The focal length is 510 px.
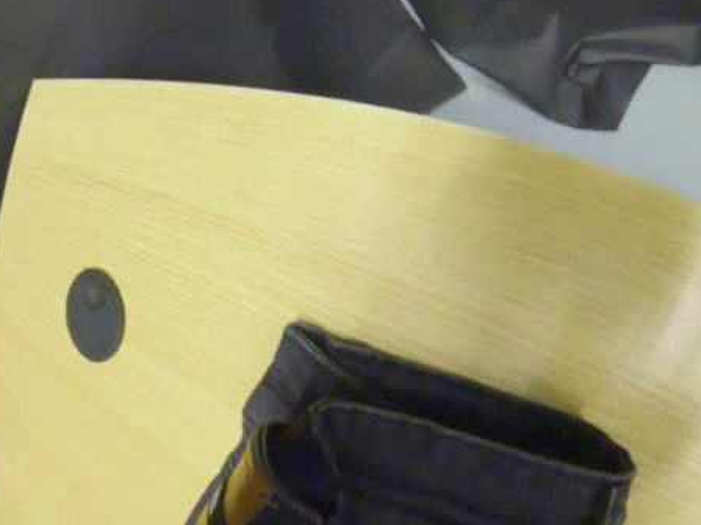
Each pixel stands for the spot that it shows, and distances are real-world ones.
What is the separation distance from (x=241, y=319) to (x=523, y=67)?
0.796 m

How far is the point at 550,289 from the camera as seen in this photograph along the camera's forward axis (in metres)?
0.171

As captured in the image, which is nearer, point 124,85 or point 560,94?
point 124,85

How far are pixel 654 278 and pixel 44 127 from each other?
35.1cm

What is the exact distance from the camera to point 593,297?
0.165m

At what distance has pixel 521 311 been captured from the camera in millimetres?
175

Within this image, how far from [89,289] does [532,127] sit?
2.874ft

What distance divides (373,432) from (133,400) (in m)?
0.156

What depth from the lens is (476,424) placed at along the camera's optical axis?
166 mm

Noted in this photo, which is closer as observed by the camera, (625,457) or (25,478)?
(625,457)

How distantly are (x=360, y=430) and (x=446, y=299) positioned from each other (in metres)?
0.064

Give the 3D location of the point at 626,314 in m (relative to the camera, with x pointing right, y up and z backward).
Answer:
(0.100, -0.017, -0.160)

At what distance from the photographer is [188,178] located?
9.22 inches

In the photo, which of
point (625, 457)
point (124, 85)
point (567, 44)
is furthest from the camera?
point (567, 44)

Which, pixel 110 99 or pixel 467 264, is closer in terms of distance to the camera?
pixel 467 264

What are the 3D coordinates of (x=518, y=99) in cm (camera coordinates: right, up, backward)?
(33.5, 35.6, -89.0)

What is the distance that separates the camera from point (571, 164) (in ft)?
0.559

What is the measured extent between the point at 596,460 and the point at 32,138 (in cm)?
37.4

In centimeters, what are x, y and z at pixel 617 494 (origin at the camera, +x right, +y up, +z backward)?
(8.7, -7.4, -12.4)

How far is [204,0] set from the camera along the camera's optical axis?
342mm

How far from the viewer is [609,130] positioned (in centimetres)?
80.8

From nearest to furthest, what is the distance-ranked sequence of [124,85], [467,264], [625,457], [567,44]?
[625,457] → [467,264] → [124,85] → [567,44]

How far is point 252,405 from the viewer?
204 millimetres
